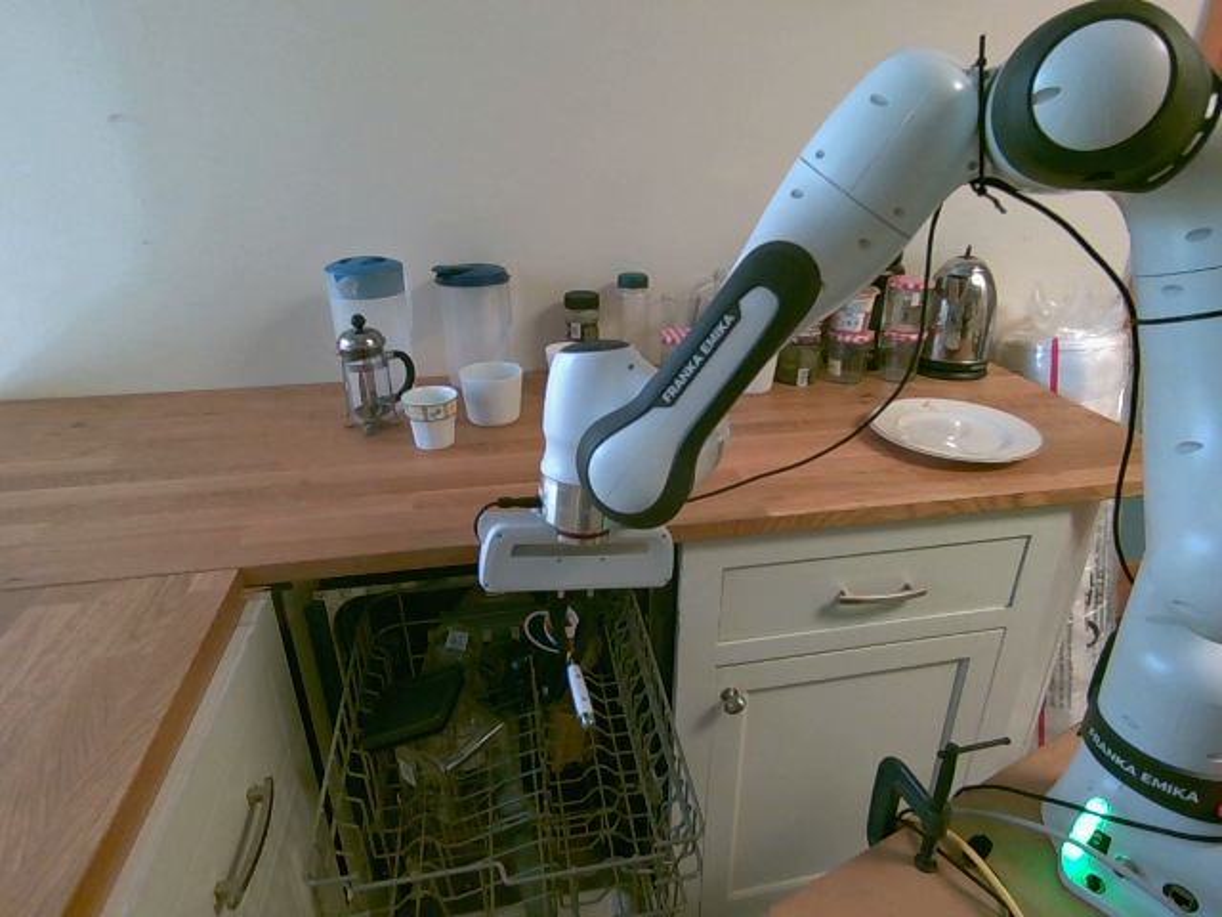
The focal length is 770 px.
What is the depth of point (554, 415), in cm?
72.3
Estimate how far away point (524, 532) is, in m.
0.76
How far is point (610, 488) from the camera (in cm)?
61.6
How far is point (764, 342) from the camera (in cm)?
56.9
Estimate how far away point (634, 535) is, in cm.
78.4
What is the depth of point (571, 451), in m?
0.72
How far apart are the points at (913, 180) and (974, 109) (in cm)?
6.0
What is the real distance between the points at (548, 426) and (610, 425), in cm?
13.1
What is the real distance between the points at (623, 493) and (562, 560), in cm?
19.4
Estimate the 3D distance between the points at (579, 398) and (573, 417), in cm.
1.9
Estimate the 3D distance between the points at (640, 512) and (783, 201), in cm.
26.5
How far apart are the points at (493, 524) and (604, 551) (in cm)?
11.7
